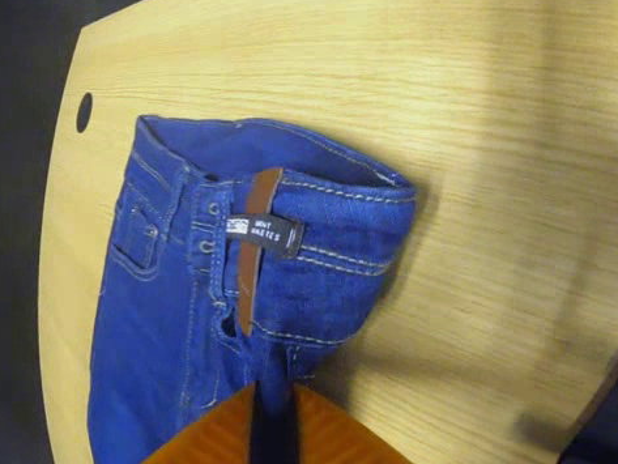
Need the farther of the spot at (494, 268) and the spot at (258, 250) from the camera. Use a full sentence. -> In terms of distance to the camera, between the spot at (494, 268) and the spot at (258, 250) the larger belongs to the spot at (258, 250).
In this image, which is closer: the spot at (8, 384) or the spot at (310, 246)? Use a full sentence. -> Checking the spot at (8, 384) against the spot at (310, 246), the one with less depth is the spot at (310, 246).
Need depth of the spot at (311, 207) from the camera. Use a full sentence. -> Along the camera's viewing axis, the spot at (311, 207) is 15.3 cm out.
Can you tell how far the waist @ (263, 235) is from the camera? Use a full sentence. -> The z-distance from the camera to the waist @ (263, 235) is 16.0 cm.
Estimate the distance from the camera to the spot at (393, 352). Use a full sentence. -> Relative to the camera, the spot at (393, 352) sits at a depth of 16.2 cm.
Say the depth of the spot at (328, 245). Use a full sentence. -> From the viewpoint of this photo, the spot at (328, 245) is 15.2 cm away.
